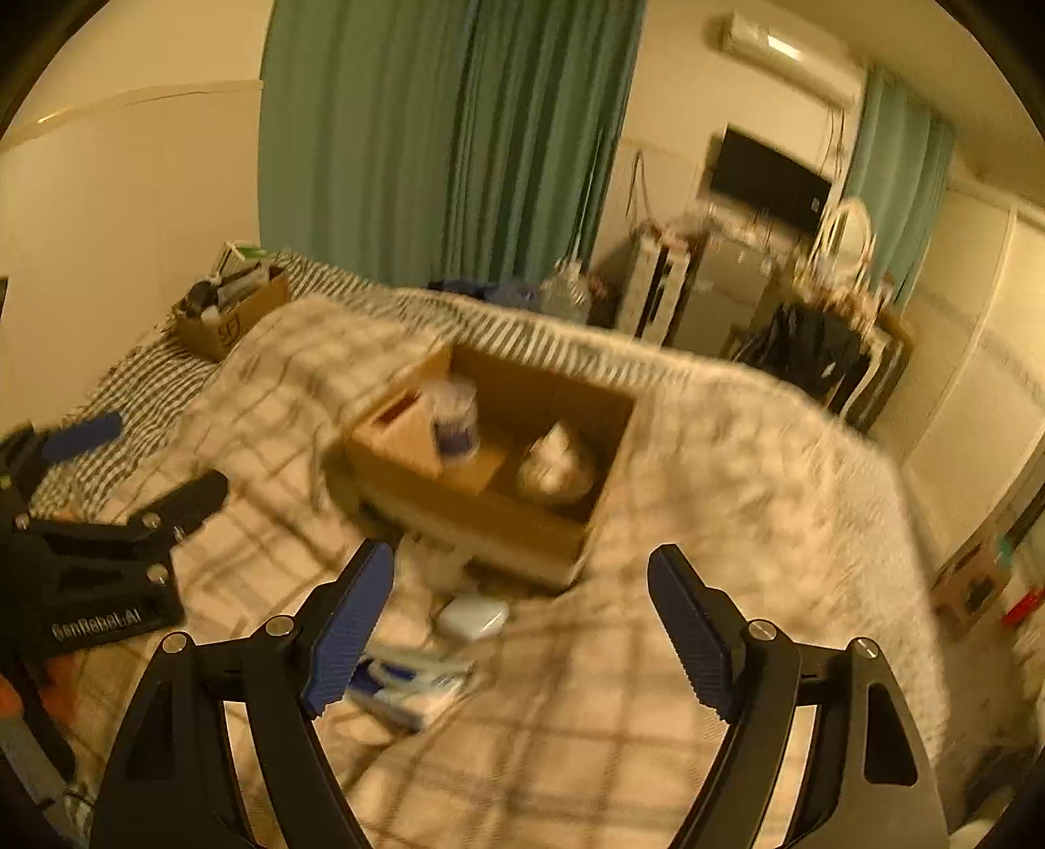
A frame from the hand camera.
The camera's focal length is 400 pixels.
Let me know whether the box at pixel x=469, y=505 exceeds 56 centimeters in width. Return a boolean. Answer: False
